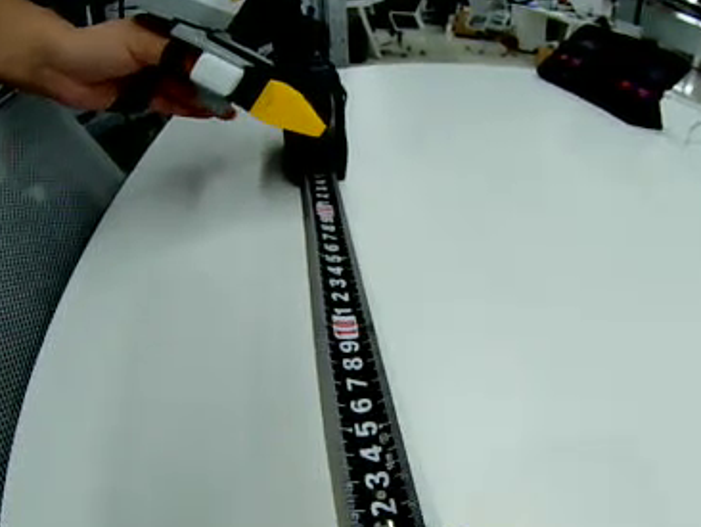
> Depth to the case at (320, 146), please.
about 28.3 cm
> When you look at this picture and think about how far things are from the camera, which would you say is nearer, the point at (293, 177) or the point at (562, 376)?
the point at (562, 376)
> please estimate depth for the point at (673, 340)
about 15.4 cm
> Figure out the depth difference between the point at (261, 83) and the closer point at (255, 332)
about 6.2 cm
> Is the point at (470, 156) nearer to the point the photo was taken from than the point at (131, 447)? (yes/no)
no
